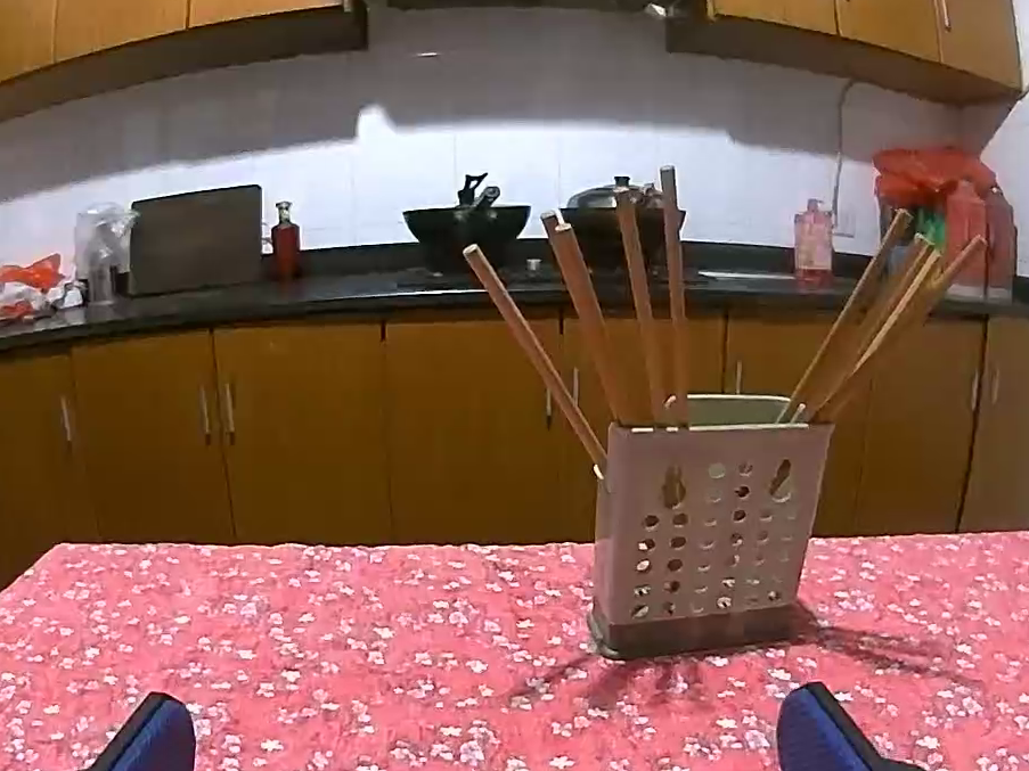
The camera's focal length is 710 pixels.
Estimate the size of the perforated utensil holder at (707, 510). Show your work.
Physical size ≈ 15.6 cm
Edge pixels: (703, 650), (718, 395)
Size in the image = √((718 − 703)² + (650 − 395)²) = 255 px
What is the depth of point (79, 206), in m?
1.801
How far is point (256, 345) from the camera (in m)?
1.437
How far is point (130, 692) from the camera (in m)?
0.365
